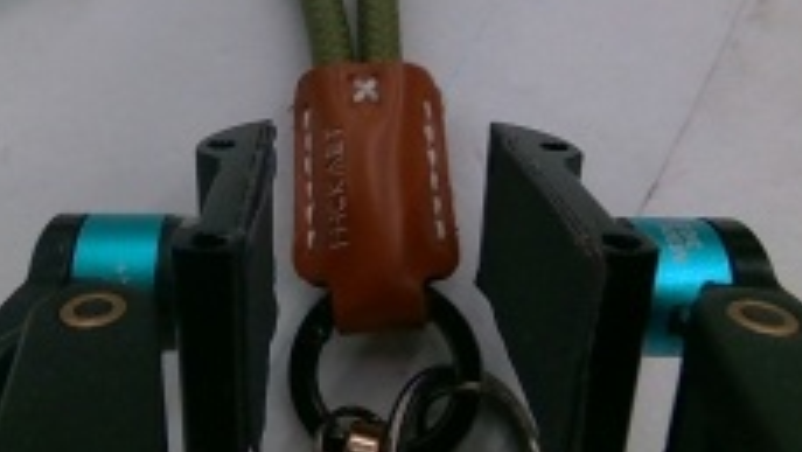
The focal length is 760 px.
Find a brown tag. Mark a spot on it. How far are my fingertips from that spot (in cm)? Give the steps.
Where the fingertips would meet: pixel (373, 201), depth ≈ 11.4 cm
Brown tag: pixel (372, 222), depth ≈ 11.0 cm
Forward = object depth − fingertip depth = 11.0 − 11.4 = -0.4 cm
Right of the fingertips ≈ 0.0 cm
Down from the fingertips ≈ 0.3 cm
Total distance = √(forward² + right² + down²) = √((-0.4)² + 0.0² + 0.3²) = 0.5 cm
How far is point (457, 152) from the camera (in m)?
0.126
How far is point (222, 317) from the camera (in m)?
0.072
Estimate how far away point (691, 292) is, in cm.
7.5
